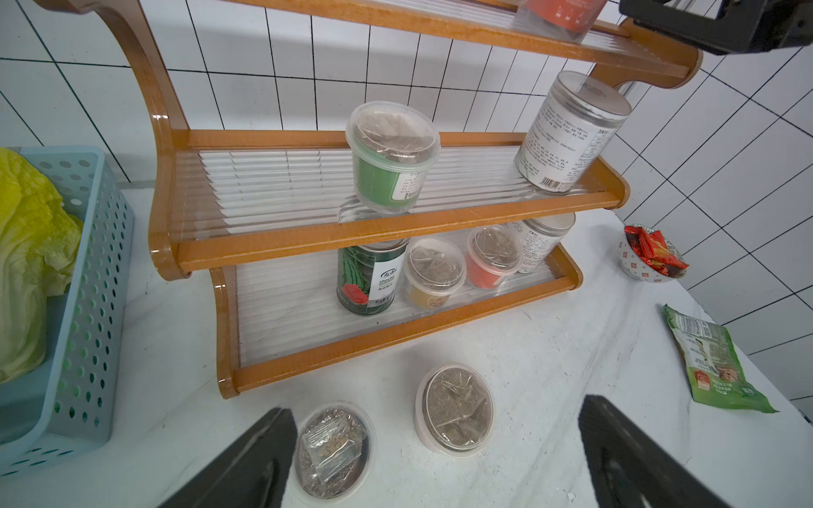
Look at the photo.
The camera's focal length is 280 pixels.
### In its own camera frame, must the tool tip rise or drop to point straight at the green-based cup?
up

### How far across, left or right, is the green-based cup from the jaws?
1.8 cm left

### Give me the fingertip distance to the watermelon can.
19.0 cm

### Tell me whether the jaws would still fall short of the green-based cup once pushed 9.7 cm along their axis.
yes

